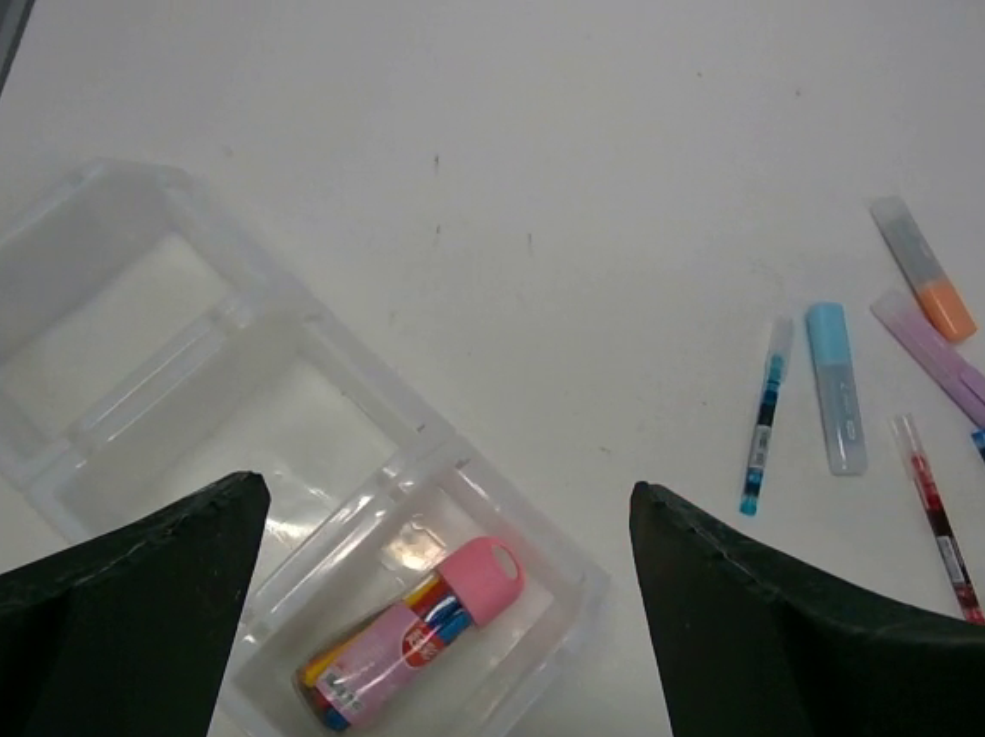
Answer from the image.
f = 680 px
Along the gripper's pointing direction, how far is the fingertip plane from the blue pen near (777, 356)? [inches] 9.6 inches
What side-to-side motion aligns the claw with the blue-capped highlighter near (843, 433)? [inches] 9.9 inches to the right
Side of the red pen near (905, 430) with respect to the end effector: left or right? Right
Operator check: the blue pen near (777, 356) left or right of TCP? Right
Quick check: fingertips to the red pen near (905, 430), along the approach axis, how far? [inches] 8.1 inches
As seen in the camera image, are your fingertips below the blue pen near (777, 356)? Yes
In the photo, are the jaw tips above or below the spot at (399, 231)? Below
